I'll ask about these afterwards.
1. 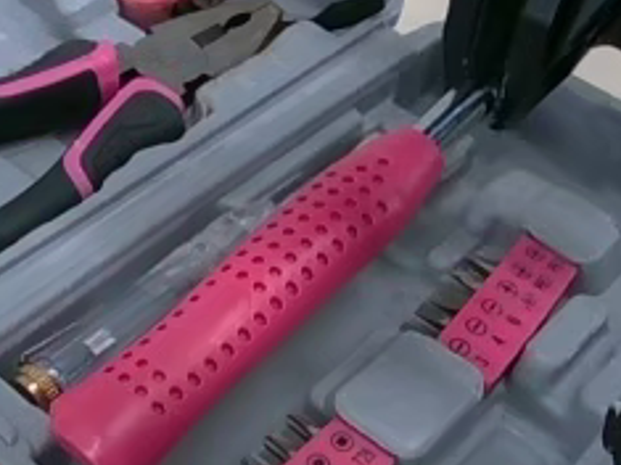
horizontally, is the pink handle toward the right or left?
left
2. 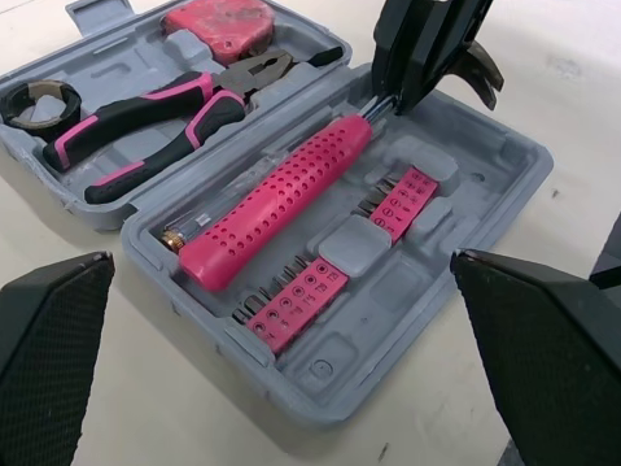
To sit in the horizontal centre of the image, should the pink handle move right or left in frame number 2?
right
